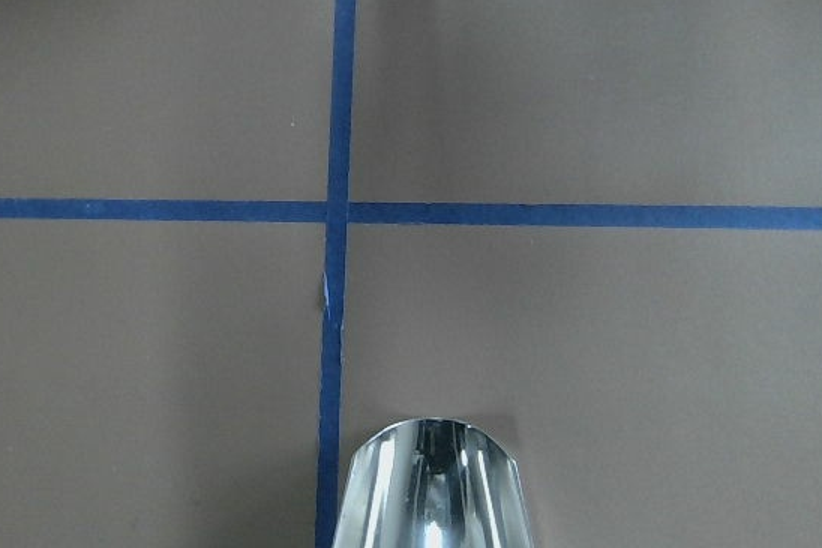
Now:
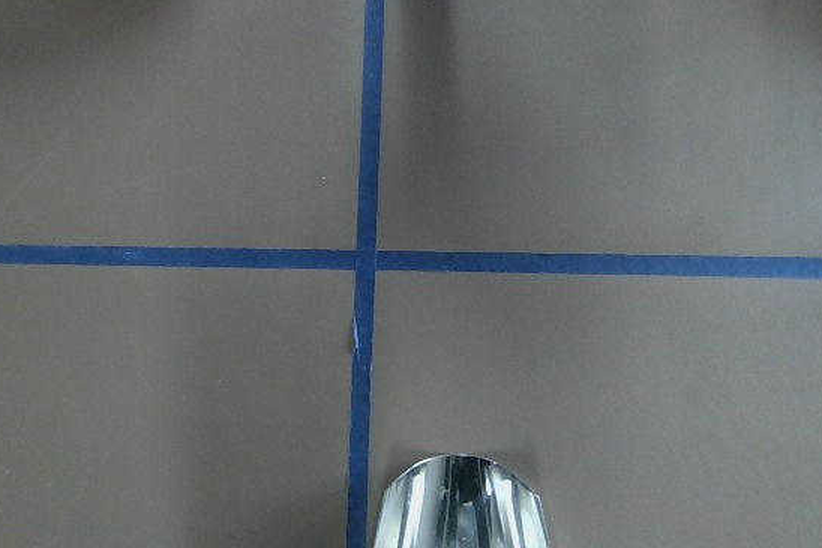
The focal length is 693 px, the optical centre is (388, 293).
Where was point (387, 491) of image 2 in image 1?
[356, 455]
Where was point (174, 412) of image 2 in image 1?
[137, 372]
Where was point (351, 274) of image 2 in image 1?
[321, 227]
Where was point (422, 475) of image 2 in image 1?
[392, 438]
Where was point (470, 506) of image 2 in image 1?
[444, 472]
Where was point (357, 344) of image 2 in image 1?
[328, 302]
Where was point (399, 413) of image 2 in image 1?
[372, 374]
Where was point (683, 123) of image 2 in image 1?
[679, 62]
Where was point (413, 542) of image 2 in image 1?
[382, 509]
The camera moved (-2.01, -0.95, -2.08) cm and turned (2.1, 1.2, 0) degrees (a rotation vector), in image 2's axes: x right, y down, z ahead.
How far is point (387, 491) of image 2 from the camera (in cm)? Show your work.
Same point in image 1: (356, 455)
Lens distortion: small
Corrected for the turn = (356, 455) rotated by (-2.1, -1.2, 0) degrees = (341, 482)
Parallax in x = 341 - 387 = -46 px
Pixels from centre = 341 - 388 = -47 px
Depth = (focal length * move right - pixels from centre * move ahead) / parallax = (693 * (-2.01) - (-47) * (-2.08)) / (-46) = (-1392.93 - 97.76) / (-46) = -1490.69 / (-46) = 32.4 cm
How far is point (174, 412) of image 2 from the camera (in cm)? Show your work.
Same point in image 1: (137, 372)
Lens distortion: small
Corrected for the turn = (137, 372) rotated by (-2.1, -1.2, 0) degrees = (119, 399)
Parallax in x = 119 - 174 = -55 px
Pixels from centre = 119 - 388 = -269 px
Depth = (focal length * move right - pixels from centre * move ahead) / parallax = (693 * (-2.01) - (-269) * (-2.08)) / (-55) = (-1392.93 - 559.52) / (-55) = -1952.45 / (-55) = 35.5 cm
